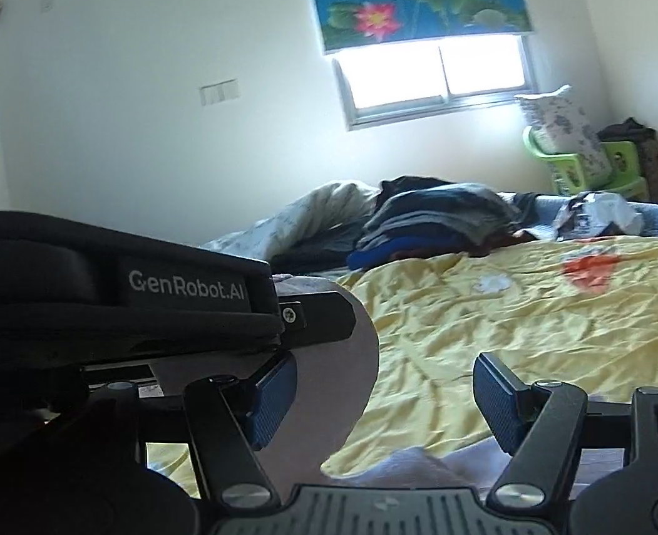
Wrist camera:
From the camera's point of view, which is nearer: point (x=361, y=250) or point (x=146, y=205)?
point (x=361, y=250)
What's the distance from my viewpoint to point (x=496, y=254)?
0.81 m
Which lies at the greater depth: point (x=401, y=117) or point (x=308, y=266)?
point (x=401, y=117)
